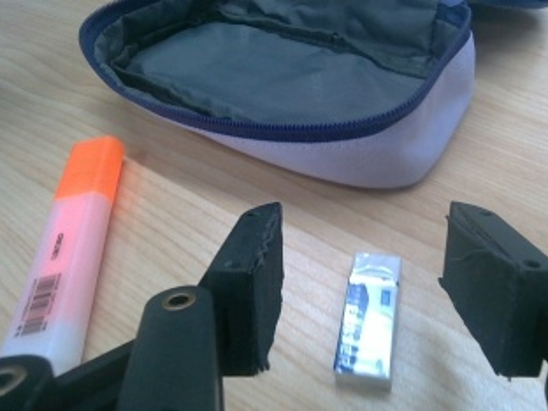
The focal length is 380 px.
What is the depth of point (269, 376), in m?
0.13
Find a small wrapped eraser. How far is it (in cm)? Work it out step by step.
Location: (369, 317)
Edges: (362, 381), (373, 254)
Size in pixels = sqrt((373 - 362)**2 + (381 - 254)**2) = 127 px
Physical size ~ 4.3 cm
Depth = focal length * physical size / size in pixels = 380 * 4.3 / 127 = 12.9 cm
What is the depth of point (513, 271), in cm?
7.0
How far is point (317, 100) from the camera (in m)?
0.21
